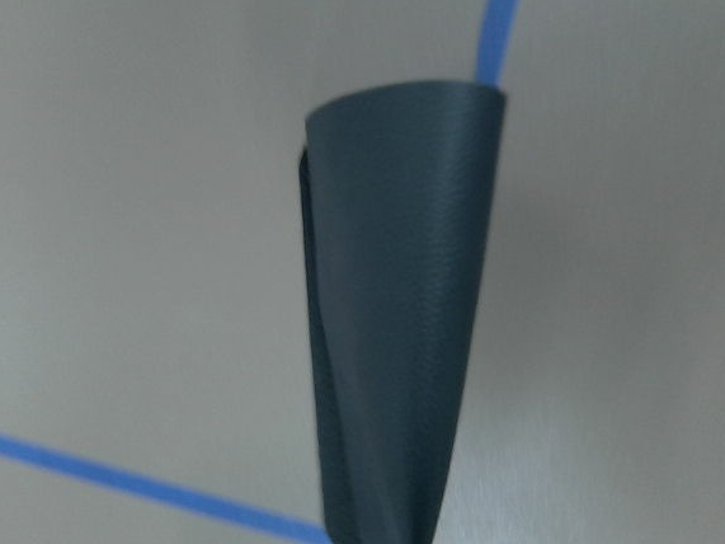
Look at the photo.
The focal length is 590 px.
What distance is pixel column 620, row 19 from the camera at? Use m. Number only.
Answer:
0.199
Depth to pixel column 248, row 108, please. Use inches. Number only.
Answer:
8.8
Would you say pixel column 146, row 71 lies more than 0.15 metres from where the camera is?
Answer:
yes
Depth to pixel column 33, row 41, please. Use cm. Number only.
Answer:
23.0
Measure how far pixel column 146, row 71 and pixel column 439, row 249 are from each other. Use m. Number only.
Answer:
0.152
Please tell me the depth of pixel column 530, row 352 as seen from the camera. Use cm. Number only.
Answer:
22.3
